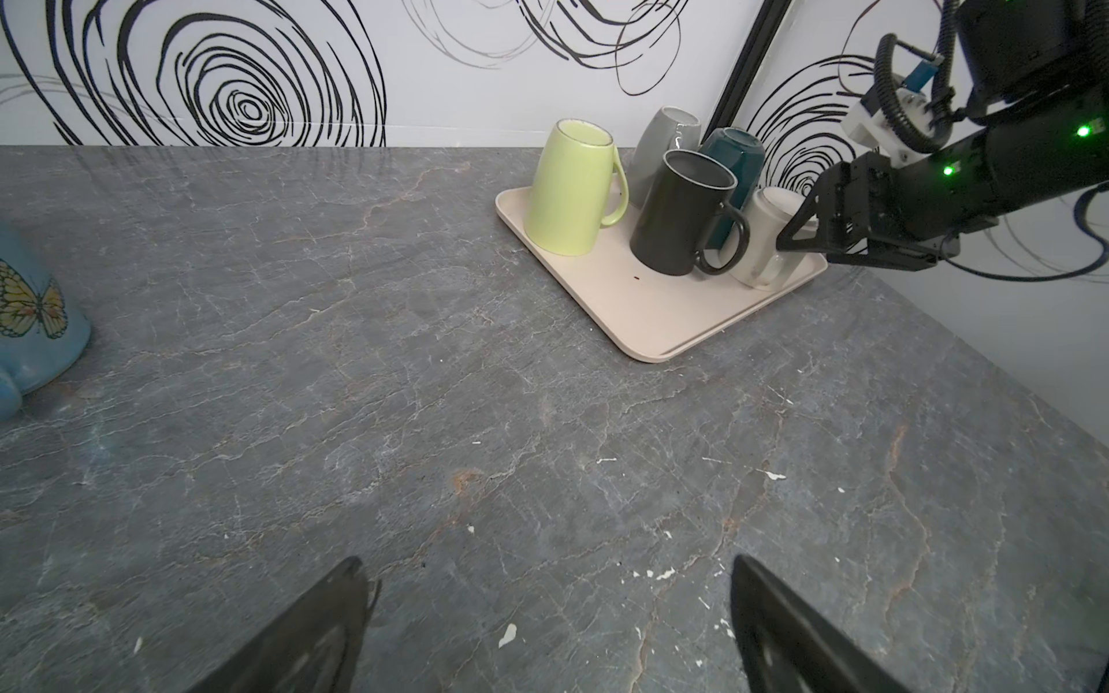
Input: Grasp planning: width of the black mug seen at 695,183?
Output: about 10.8 centimetres
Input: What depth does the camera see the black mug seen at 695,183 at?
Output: about 37.0 centimetres
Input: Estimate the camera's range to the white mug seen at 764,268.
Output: about 42.6 centimetres
